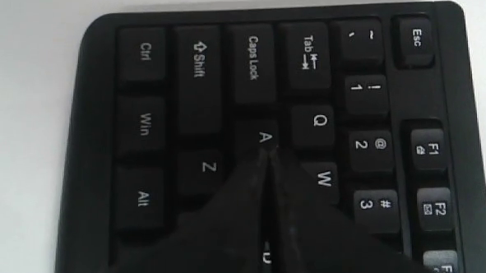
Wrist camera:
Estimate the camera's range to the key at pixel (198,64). From the viewpoint of this photo, the key at pixel (198,64) is 137 millimetres away.
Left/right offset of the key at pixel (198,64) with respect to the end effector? To line the gripper up with the key at pixel (198,64), it needs to move 23 millimetres to the left.
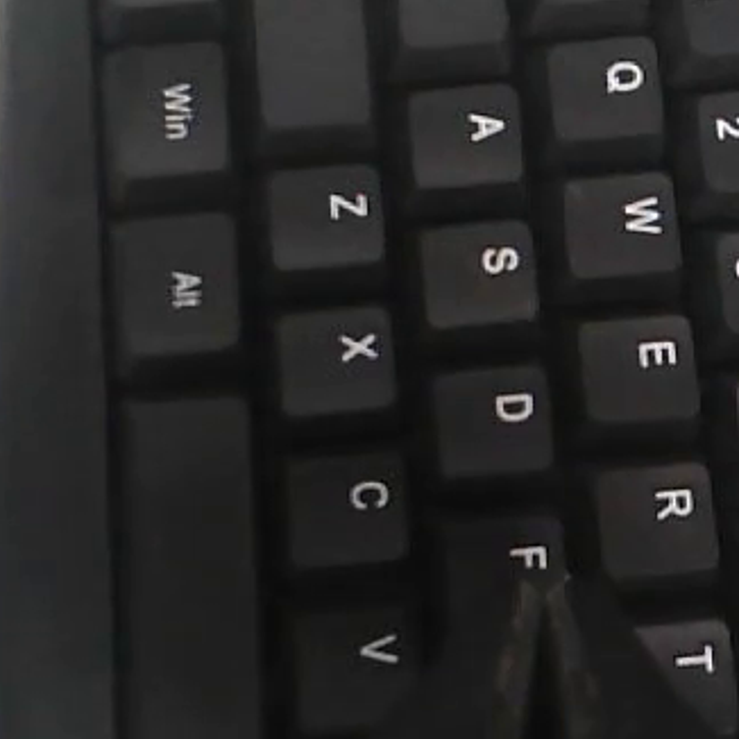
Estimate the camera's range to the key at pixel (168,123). From the viewpoint of this photo, the key at pixel (168,123) is 145 millimetres away.
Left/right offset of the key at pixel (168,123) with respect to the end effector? To line the gripper up with the key at pixel (168,123), it needs to move 47 millimetres to the left.
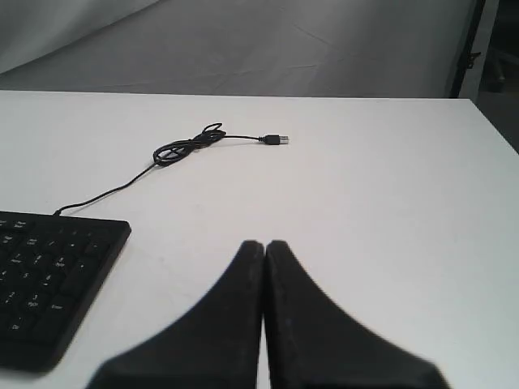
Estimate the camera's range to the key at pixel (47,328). From the viewpoint of this photo, the key at pixel (47,328) is 283 millimetres away.
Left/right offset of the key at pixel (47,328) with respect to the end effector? To line the gripper up with the key at pixel (47,328), it needs to move 148 millimetres to the left.
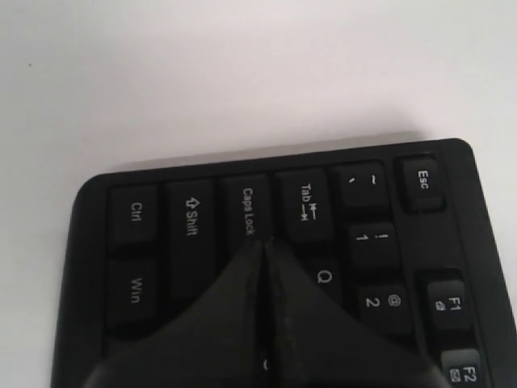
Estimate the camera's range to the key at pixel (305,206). From the viewpoint of this photo, the key at pixel (305,206) is 127 millimetres away.
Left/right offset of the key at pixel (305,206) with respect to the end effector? To line the gripper up with the key at pixel (305,206), it needs to move 14 millimetres to the right.
